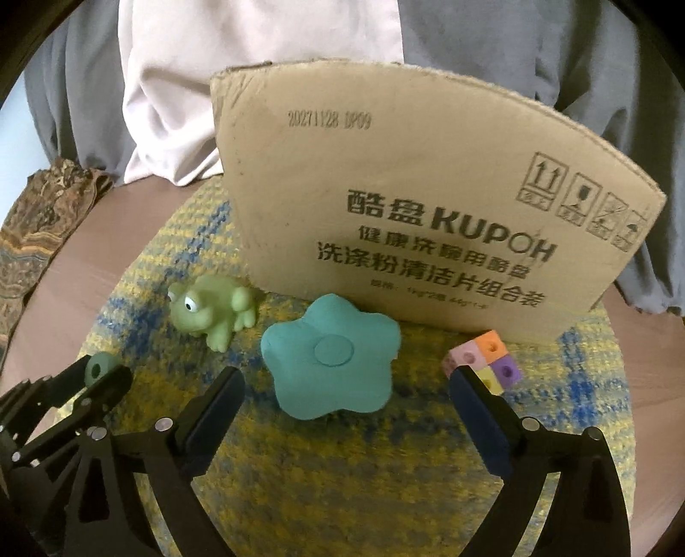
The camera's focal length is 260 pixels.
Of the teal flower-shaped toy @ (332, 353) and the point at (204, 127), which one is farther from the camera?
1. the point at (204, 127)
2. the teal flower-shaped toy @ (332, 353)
1. the point at (204, 127)
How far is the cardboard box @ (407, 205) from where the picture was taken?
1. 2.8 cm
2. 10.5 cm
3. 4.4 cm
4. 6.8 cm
2. 10.5 cm
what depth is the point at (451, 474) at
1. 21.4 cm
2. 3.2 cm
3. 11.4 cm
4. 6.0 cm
3. 11.4 cm
